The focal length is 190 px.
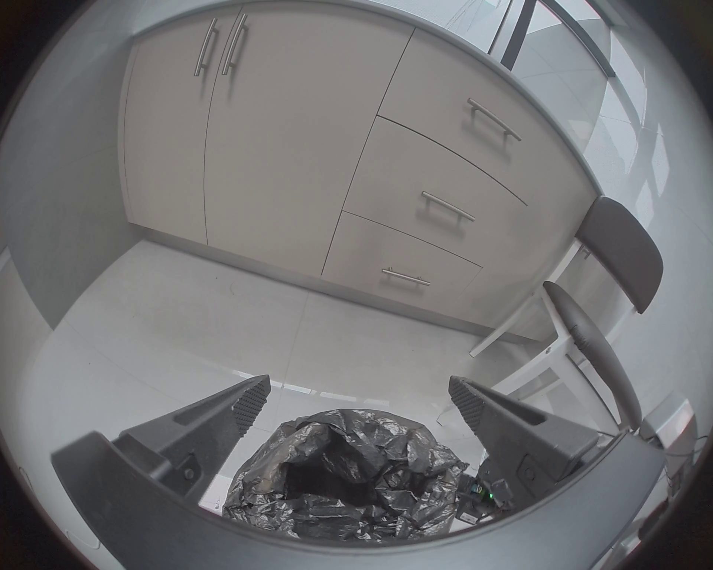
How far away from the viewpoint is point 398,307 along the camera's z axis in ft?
2.398

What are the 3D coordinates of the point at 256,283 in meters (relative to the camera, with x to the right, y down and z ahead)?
(-0.343, -0.009, 0.615)

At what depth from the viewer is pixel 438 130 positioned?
0.311 m

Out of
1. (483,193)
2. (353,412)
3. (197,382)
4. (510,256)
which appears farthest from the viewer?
(510,256)

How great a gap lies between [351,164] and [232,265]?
539 mm

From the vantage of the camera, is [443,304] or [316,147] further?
[443,304]

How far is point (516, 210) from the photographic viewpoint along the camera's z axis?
402 mm

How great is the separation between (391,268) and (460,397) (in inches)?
18.98

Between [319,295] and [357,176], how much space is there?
1.395ft

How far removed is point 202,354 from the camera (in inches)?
15.10

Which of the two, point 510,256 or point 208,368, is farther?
point 510,256

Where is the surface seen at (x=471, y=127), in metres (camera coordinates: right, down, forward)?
(0.244, -0.335, 0.296)

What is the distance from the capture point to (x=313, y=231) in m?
0.477

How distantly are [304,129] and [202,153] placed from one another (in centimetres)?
26.9

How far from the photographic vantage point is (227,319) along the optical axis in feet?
1.580

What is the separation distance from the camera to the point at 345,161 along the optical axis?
1.204ft

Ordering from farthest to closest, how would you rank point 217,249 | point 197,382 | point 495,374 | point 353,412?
point 495,374
point 217,249
point 197,382
point 353,412

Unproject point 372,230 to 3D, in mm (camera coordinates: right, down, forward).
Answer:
(40, -139, 472)

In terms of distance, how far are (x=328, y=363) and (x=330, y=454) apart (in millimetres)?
318

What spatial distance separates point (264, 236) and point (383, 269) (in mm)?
339

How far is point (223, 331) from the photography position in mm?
453

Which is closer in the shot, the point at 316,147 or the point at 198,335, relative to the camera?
the point at 316,147

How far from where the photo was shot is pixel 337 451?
187 mm
